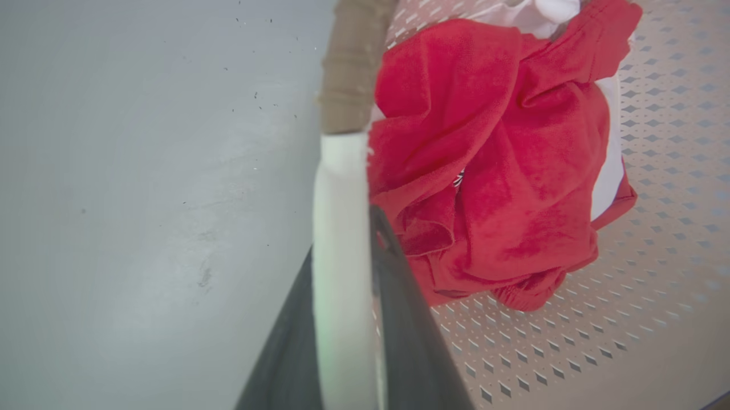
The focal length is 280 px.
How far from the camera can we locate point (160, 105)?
9.99 inches

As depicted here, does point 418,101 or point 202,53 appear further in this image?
point 202,53

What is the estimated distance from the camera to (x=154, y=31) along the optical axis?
9.67 inches

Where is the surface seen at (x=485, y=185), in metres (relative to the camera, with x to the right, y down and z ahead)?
(0.083, -0.007, 0.192)

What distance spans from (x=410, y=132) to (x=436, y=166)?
2.9cm

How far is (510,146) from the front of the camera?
0.619 feet

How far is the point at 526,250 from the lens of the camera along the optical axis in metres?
0.204

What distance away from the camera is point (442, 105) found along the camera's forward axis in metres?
0.186

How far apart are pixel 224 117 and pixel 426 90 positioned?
0.190 m

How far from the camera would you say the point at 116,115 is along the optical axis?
0.246 meters

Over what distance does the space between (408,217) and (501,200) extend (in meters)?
0.065

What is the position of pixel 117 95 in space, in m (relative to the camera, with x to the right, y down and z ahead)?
(-0.228, -0.094, 0.247)

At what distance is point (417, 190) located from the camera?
0.584ft

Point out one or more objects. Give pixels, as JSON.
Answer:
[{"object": "white side handle", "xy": [339, 227]}]

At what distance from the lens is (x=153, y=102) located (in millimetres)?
252

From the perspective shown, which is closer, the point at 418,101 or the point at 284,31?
the point at 418,101

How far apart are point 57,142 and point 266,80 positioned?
0.666 ft
